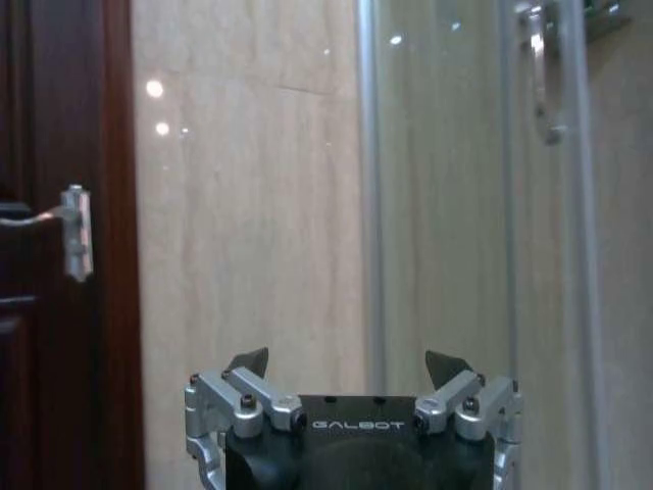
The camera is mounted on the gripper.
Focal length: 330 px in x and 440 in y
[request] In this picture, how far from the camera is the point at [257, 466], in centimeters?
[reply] 11.3 cm from the camera.
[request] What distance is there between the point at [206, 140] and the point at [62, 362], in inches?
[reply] Straight line: 17.1 in.
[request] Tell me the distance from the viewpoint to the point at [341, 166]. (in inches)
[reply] The depth is 31.5 in.
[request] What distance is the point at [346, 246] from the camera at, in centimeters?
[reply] The camera is 79.8 cm from the point at [346, 246].
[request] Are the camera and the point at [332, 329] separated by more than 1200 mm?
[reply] No
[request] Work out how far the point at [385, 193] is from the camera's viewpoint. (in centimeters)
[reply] It's roughly 78.1 cm from the lens.
